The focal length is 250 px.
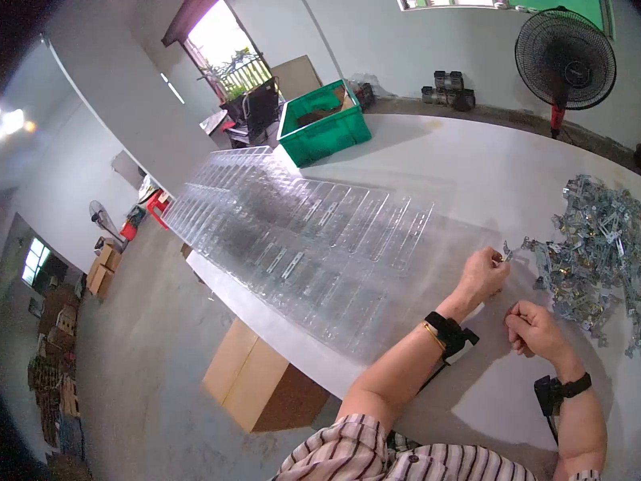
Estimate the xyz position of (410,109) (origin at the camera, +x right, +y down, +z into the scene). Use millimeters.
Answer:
(955, -1456, 2316)

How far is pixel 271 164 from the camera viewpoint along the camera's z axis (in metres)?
0.703

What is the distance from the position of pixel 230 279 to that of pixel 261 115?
7.437 feet

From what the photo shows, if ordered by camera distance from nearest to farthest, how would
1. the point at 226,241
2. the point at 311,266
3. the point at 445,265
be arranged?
the point at 445,265 → the point at 311,266 → the point at 226,241

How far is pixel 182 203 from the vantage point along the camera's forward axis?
79.3 centimetres

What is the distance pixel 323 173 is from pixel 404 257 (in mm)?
448

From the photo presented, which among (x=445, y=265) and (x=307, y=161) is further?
(x=307, y=161)

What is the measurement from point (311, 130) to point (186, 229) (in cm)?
50.8

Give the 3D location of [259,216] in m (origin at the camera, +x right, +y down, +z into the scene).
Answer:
(-0.175, -0.069, 0.690)

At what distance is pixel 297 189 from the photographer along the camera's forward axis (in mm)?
711

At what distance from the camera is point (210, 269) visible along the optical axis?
2.831ft

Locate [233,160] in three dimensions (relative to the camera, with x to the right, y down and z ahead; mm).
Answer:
(-292, -264, 754)

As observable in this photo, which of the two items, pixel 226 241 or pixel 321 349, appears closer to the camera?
pixel 321 349

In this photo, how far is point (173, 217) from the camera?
75.2 centimetres

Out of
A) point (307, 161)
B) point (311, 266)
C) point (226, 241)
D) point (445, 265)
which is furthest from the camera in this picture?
point (307, 161)

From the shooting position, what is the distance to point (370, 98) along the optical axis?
8.240ft

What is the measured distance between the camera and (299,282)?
530 millimetres

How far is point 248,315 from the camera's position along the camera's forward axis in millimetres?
633

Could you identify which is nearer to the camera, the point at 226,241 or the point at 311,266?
the point at 311,266

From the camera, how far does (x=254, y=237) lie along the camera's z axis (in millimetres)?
665

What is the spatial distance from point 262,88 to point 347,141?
5.978 feet

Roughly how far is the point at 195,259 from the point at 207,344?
0.727 meters

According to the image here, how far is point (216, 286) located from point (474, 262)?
756 mm
